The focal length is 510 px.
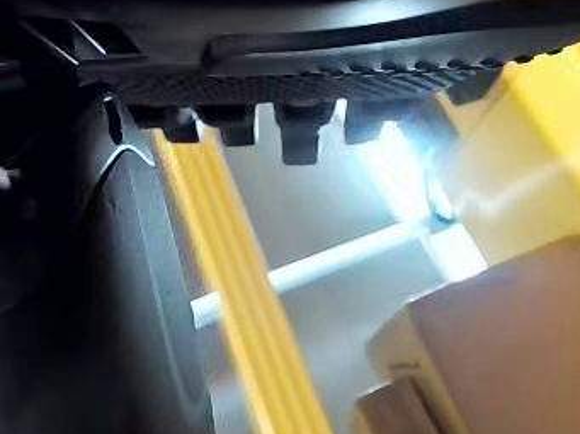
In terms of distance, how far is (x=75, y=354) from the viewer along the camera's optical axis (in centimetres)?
5.4

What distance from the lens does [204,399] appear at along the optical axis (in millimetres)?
90

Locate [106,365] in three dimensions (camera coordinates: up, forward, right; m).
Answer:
(-0.017, 0.057, -0.021)

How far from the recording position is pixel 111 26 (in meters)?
0.059

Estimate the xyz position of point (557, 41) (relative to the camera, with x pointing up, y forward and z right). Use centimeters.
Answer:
(2.3, 7.0, 3.4)

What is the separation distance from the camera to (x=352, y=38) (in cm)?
6.4

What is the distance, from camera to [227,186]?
510 millimetres

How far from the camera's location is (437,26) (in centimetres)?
6.3

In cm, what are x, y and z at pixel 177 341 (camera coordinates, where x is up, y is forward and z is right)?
(-1.9, 7.6, -1.7)

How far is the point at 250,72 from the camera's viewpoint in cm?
7.5

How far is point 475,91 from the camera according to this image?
0.095 m

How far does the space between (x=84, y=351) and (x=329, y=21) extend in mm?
46

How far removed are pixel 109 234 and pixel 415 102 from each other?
65 millimetres

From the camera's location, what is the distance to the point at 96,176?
5.8cm

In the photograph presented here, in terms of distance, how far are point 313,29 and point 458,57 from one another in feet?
0.073

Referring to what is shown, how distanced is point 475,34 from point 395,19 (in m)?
0.011
